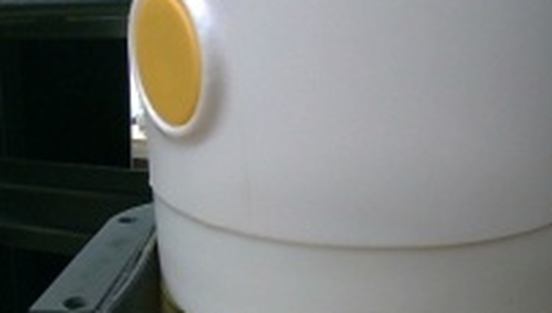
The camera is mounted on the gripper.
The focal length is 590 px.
How far back from the lens is point (392, 39)? Tell me briefly.
Depth: 0.06m.

How far away from the viewer does point (80, 134) sit? Tell me briefly.
Roughly 1.53m.

Depth of point (123, 287) from the viewer? Tell me briefly.
Close to 0.08m.

